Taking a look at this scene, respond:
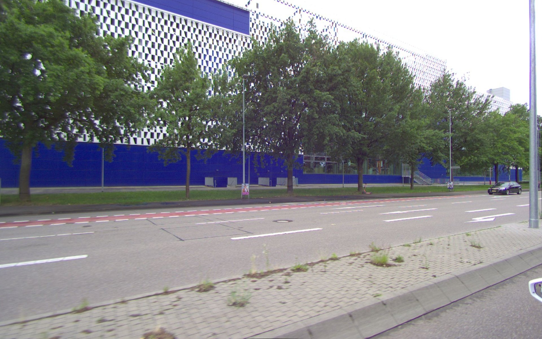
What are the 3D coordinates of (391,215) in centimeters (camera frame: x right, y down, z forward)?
(465, 166, 1088)

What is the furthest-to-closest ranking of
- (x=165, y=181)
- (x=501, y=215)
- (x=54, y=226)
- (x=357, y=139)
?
(x=165, y=181) → (x=357, y=139) → (x=501, y=215) → (x=54, y=226)

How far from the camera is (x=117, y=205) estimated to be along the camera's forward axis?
1639cm

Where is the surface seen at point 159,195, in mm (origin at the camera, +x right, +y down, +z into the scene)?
(-9134, 1828, 22338)

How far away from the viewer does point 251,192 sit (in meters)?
26.4

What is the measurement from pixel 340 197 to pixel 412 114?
44.6ft

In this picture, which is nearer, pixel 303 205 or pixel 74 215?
pixel 74 215

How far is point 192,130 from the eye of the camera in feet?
71.9

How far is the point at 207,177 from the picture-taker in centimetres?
3584

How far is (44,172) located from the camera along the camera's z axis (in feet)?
93.6

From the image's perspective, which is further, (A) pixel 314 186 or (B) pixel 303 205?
(A) pixel 314 186

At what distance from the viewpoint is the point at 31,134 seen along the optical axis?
16.5 metres

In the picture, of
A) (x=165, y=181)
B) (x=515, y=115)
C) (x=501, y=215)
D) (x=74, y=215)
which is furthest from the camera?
(x=515, y=115)

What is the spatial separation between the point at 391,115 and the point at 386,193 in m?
7.60

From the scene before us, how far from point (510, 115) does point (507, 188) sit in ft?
82.3

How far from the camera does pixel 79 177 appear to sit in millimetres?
30071

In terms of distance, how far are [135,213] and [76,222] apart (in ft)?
9.27

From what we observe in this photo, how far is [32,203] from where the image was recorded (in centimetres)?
1657

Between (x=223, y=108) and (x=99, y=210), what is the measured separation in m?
10.6

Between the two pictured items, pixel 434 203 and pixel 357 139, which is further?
pixel 357 139

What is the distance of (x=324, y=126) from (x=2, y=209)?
20885mm

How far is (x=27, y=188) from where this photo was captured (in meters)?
17.2

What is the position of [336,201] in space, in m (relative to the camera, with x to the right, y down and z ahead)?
(4.38, 1.99, 19.21)
